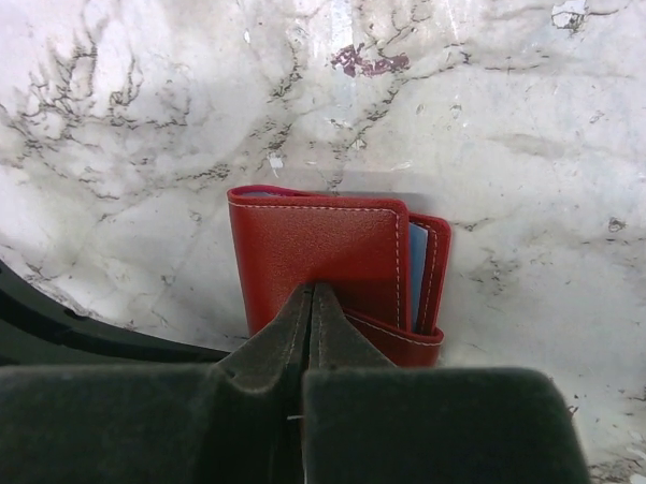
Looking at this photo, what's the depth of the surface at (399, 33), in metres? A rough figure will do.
0.12 m.
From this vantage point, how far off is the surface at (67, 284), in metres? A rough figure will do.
0.27 m.
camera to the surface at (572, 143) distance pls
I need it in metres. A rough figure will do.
0.11 m.
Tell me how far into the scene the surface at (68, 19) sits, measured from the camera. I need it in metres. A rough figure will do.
0.18 m.
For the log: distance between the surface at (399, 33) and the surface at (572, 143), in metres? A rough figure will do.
0.06 m.
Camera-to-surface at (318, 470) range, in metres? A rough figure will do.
0.03 m.
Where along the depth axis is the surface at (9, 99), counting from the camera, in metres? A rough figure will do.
0.23 m.
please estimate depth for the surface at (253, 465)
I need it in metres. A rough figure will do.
0.05 m.
